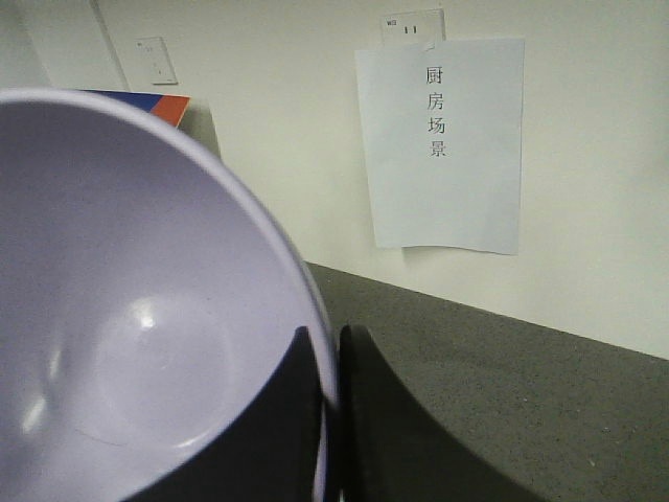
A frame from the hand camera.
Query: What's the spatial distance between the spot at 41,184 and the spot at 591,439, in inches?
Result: approximately 24.2 inches
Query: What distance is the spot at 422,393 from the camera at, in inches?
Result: approximately 26.9 inches
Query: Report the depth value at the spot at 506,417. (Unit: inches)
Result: approximately 24.7 inches
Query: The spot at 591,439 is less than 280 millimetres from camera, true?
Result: nope
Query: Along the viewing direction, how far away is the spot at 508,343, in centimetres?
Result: approximately 73.8 centimetres
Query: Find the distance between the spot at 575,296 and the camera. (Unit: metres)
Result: approximately 0.704 metres
